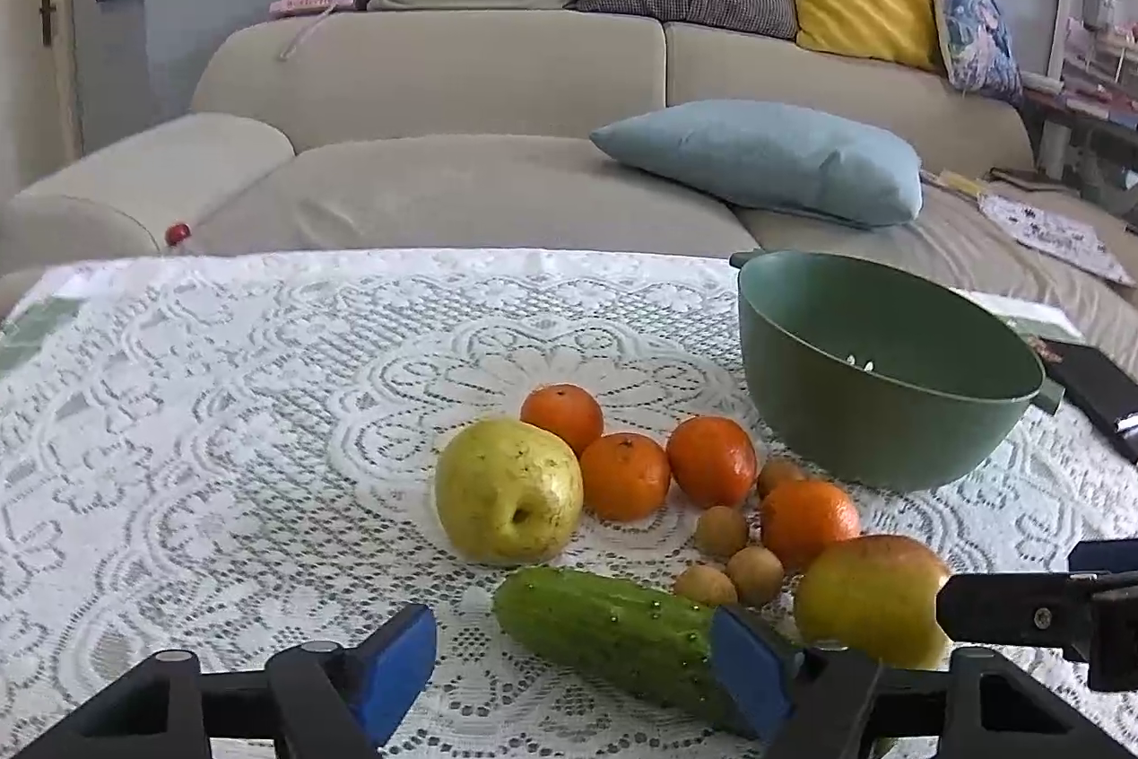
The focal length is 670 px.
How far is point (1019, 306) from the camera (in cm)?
66.7
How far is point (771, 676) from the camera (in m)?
0.11
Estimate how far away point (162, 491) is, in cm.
31.1
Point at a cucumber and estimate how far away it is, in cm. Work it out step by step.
Pixel: (621, 632)
Edges: (614, 686), (652, 590)
Size in the image = √((652 − 614)² + (686 − 590)²) = 103 px
Actual size ≈ 3.8 cm
Distance = focal length × actual size ÷ size in the image = 670 × 3.8 ÷ 103 = 24.7 cm
